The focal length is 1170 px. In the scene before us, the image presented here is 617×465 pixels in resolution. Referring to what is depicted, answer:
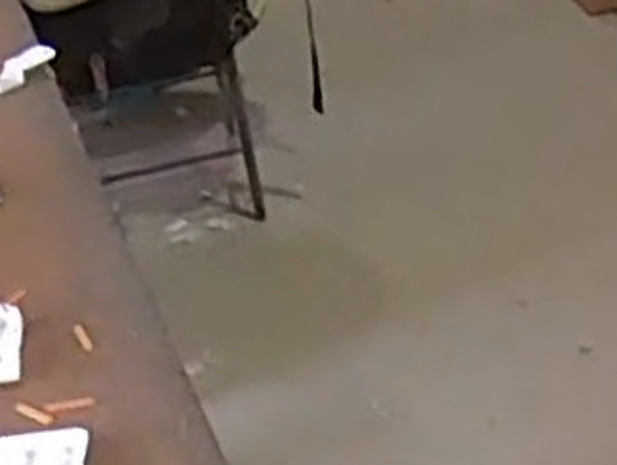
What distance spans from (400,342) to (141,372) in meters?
1.119

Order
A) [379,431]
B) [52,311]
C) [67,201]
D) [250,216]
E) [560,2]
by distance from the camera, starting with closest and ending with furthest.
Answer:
[52,311] < [67,201] < [379,431] < [250,216] < [560,2]

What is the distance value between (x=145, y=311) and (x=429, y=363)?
1.085 m

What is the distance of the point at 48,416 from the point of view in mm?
545

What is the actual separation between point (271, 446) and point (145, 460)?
1.111 m

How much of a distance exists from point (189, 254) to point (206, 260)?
31 millimetres

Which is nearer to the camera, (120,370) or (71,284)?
(120,370)

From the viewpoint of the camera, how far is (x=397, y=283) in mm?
2076

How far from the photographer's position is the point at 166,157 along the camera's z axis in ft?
6.968

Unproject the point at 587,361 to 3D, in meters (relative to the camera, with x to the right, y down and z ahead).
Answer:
(0.407, 0.188, 1.681)

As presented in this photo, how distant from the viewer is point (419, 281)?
2.093 meters

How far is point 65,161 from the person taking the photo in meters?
0.733

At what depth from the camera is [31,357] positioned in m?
0.585

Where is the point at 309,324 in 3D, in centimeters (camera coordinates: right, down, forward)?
(0.2, 16.0, 203.7)

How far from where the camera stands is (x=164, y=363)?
0.568m

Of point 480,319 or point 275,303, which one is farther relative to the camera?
point 275,303

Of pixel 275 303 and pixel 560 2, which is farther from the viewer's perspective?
pixel 560 2

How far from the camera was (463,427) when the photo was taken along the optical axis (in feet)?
5.290

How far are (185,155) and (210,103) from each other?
322mm

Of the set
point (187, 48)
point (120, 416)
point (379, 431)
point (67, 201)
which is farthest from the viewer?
point (187, 48)

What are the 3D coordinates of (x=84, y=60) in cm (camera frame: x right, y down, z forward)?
(-36.1, -27.9, 196.8)

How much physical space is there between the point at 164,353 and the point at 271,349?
1450 mm

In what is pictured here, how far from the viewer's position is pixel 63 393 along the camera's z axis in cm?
56.2
